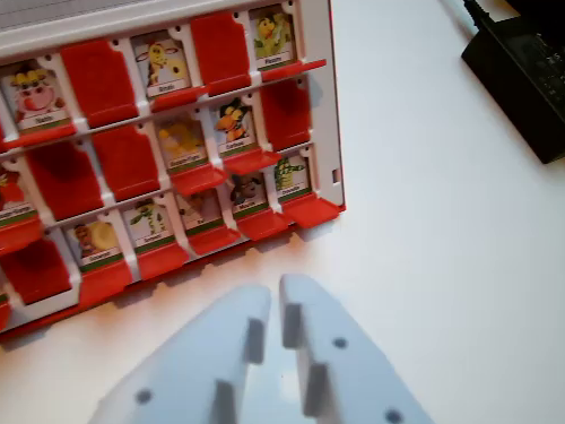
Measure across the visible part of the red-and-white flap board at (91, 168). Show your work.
Physical size ≈ 12.7 cm
Edge pixels: (43, 25), (131, 285)
Size in the image = sqrt((131 - 43)^2 + (285 - 25)^2) = 274 px
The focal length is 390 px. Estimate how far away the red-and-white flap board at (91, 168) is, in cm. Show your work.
Depth = focal length * physical size / size in the image = 390 * 12.7 / 274 = 18.1 cm
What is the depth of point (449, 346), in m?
0.24
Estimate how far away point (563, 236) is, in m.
0.28
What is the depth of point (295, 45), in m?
0.22
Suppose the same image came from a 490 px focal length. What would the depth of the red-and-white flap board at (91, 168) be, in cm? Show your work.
Depth = focal length * physical size / size in the image = 490 * 12.7 / 274 = 22.7 cm
